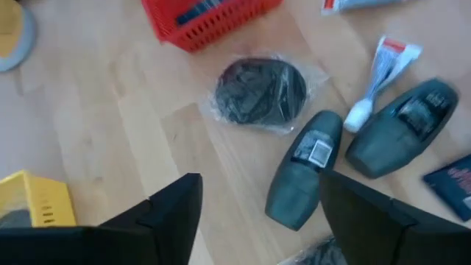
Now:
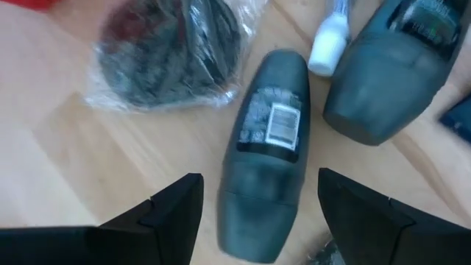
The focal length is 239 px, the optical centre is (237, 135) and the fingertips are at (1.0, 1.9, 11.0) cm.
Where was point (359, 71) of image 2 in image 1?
[371, 134]
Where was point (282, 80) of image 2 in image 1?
[326, 128]
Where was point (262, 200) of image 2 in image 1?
[299, 189]
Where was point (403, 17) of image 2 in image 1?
[401, 110]
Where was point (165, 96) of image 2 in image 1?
[251, 120]
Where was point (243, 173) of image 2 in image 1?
[291, 173]
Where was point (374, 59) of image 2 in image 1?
[380, 130]
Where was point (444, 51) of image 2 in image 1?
[421, 135]
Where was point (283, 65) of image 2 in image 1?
[328, 119]
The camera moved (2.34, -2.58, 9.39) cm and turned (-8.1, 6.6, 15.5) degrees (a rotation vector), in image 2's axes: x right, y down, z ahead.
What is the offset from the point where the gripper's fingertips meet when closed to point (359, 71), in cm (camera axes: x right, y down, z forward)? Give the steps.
Match in image 1: (371, 134)
Lens distortion: small
With the camera's turn undone = (371, 134) rotated by (8.1, -6.6, -15.5) degrees = (330, 70)
Shift in x = 330 - 359 = -29 px
Pixels from centre = 330 - 237 = 93 px
Depth = (focal length * move right - pixels from centre * move ahead) / shift = (239 * 2.34 - 93 * 9.39) / (-29) = (559.26 - 873.27) / (-29) = -314.01 / (-29) = 10.8 cm
Right of the camera = (x - centre x) * depth / focal length = (359 - 237) * 10.8 / 239 = 5.5 cm
Down from the camera = (y - centre y) * depth / focal length = (71 - 135) * 10.8 / 239 = -2.9 cm
Offset = (right, down, depth) - fingertips = (5.5, -2.9, 10.8) - (1.0, 1.9, 11.0) = (4.5, -4.8, -0.2) cm
If I closed now, would that point be between the fingertips? no
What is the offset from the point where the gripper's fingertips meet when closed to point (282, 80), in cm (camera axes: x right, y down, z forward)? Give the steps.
Match in image 1: (326, 128)
Lens distortion: small
With the camera's turn undone = (326, 128) rotated by (8.1, -6.6, -15.5) degrees = (288, 75)
Shift in x = 288 - 282 = 6 px, too small to triangulate
Estimated depth ~ 12.9 cm
Right of the camera = (x - centre x) * depth / focal length = (282 - 237) * 12.9 / 239 = 2.4 cm
Down from the camera = (y - centre y) * depth / focal length = (80 - 135) * 12.9 / 239 = -3.0 cm
Offset = (right, down, depth) - fingertips = (2.4, -3.0, 12.9) - (1.0, 1.9, 11.0) = (1.4, -4.9, 1.9) cm
If I closed now, would that point be between the fingertips? no
